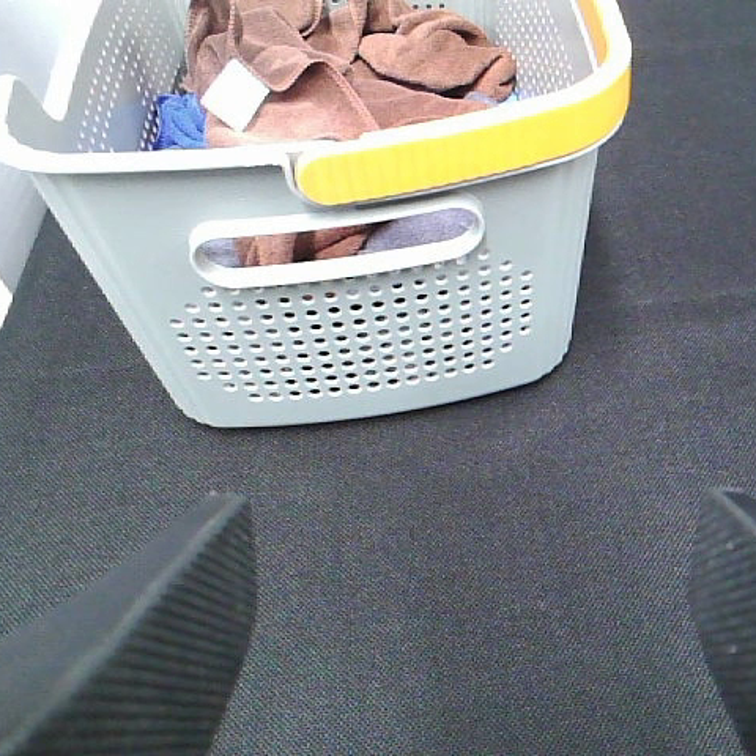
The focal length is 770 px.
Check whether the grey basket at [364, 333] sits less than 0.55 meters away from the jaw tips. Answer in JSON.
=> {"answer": true}
